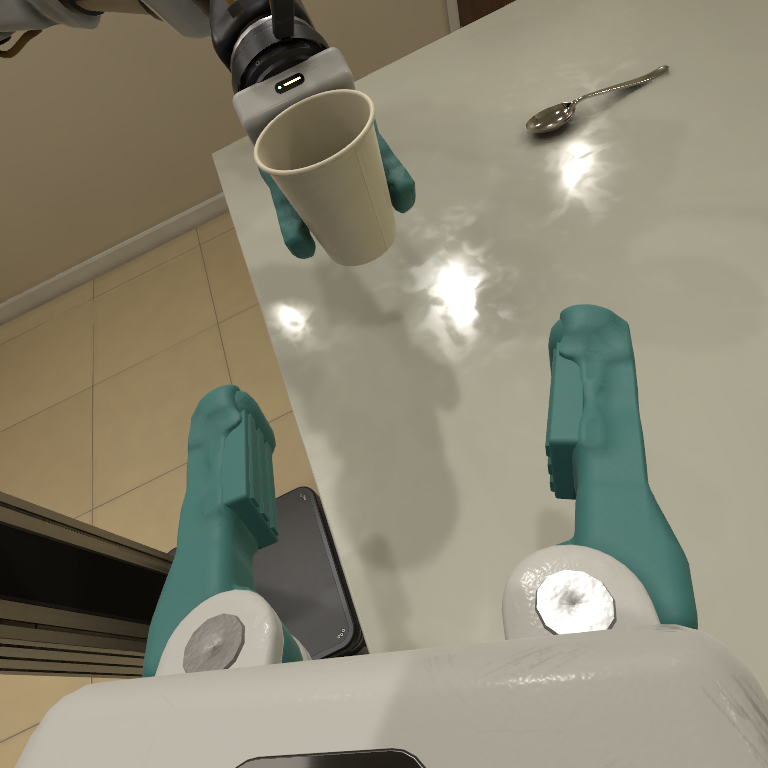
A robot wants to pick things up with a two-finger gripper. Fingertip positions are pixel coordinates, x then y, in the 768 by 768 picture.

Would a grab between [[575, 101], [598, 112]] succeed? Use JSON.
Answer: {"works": true}

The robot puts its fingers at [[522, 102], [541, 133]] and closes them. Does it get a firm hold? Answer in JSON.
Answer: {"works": false, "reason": "slips"}

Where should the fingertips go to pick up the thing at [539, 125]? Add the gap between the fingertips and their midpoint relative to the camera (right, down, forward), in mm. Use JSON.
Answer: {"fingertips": [[561, 97], [598, 119]], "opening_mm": 53, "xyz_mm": [175, -247, 431]}

